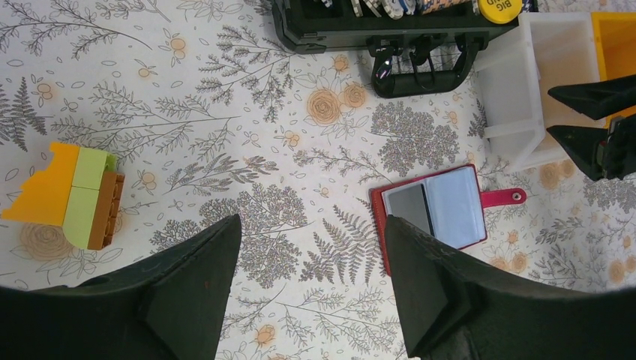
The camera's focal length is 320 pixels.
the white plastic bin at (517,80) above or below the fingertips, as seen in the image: above
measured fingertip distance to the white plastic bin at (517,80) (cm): 36.2
